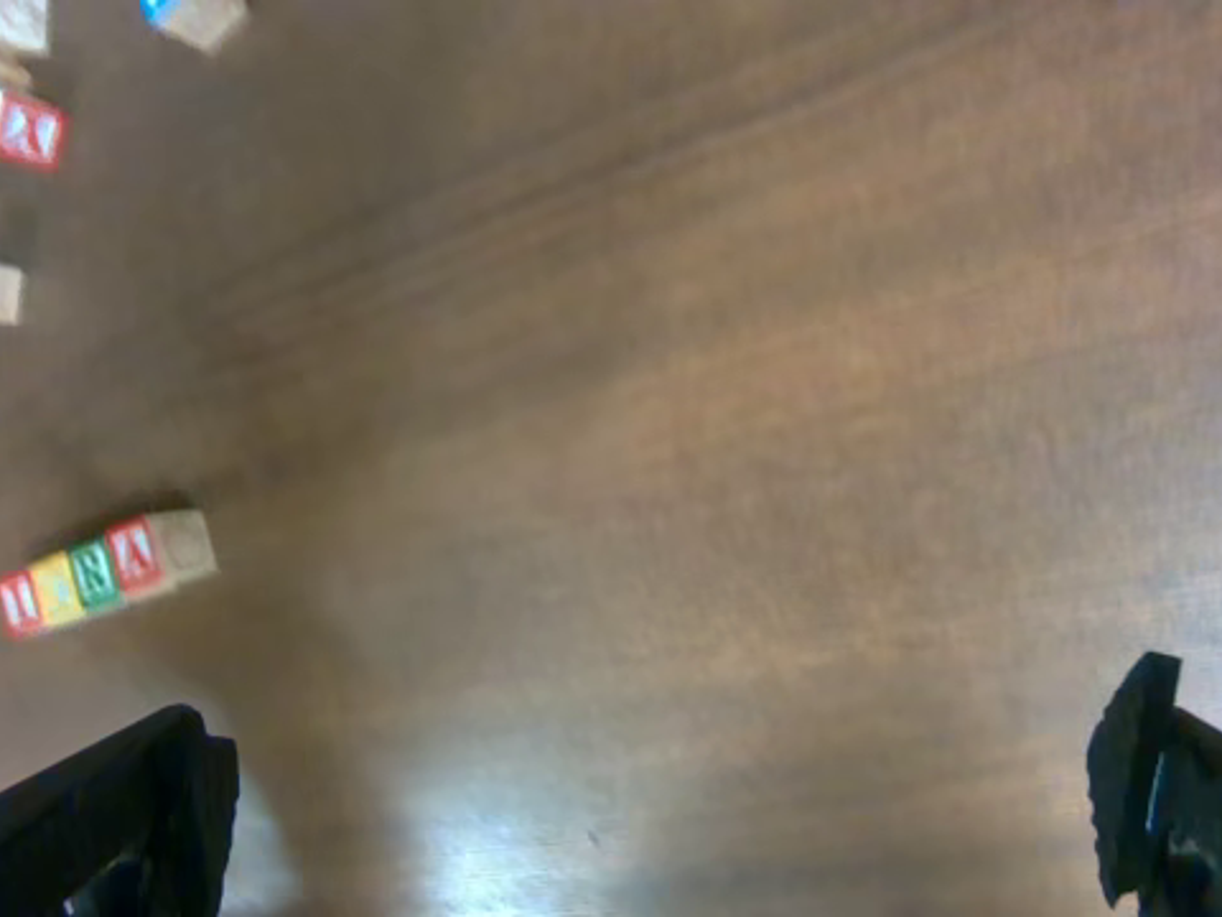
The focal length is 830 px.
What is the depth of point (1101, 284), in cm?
25.1
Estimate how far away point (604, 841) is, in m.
0.33
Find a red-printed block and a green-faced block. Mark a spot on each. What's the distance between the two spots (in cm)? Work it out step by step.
Red-printed block: pixel (21, 602), depth ≈ 41.4 cm
Green-faced block: pixel (87, 559), depth ≈ 39.3 cm
Difference in the image plane ≈ 5.4 cm
Depth difference = 41.4 - 39.3 = 2.1 cm
Total distance = √(difference in the image plane² + depth difference²) = √(5.4² + 2.1²) = 5.8 cm
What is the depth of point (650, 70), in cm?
30.3
